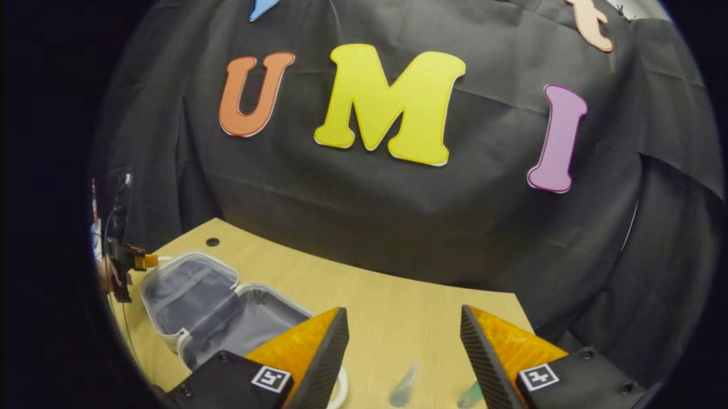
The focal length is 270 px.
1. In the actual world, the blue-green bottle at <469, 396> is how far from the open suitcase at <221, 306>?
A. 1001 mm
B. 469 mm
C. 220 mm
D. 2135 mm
B
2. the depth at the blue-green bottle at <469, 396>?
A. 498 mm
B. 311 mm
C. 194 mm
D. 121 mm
B
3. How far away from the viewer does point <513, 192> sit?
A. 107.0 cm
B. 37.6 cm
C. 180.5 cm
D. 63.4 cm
D
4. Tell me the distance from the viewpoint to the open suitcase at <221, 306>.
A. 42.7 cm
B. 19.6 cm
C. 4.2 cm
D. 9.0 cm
A
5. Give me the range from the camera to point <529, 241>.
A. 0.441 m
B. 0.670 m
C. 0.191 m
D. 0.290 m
B
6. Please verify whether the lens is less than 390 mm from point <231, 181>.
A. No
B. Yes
A
